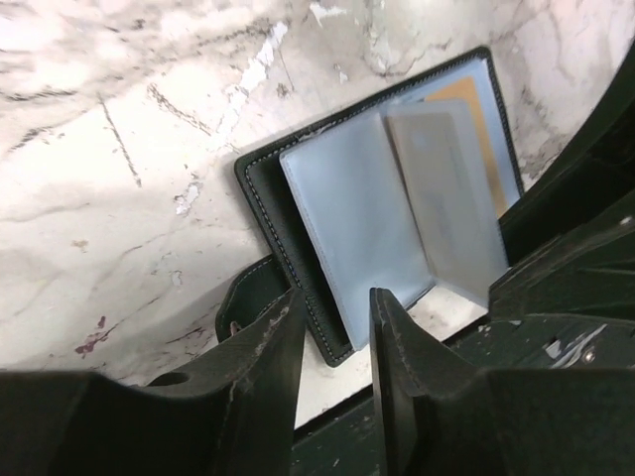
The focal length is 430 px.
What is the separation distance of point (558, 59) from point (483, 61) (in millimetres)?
87

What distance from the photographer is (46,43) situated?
140mm

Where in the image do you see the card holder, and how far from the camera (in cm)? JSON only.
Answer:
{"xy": [278, 228], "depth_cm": 17.5}

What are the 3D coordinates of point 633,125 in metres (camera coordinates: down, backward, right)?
(-0.039, -0.139, 0.110)

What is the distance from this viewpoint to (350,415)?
21.4cm

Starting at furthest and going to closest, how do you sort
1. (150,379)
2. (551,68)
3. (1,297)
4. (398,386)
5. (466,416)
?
1. (551,68)
2. (150,379)
3. (1,297)
4. (398,386)
5. (466,416)

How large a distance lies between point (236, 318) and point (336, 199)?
6.3cm

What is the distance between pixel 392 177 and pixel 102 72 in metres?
0.119

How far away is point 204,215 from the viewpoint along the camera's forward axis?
168 mm

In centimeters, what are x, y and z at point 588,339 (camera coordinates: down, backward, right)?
(8.0, -31.7, 21.4)

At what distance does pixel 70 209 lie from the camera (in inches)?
5.81

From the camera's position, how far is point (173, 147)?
0.526 feet

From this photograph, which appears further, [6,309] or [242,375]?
[6,309]

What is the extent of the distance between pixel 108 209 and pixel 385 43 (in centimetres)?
13.9

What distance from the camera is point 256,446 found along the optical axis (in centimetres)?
7.6

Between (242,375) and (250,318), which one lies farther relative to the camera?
(250,318)

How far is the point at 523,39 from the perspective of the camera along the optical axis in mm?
247

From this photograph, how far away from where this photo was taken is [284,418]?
0.348ft
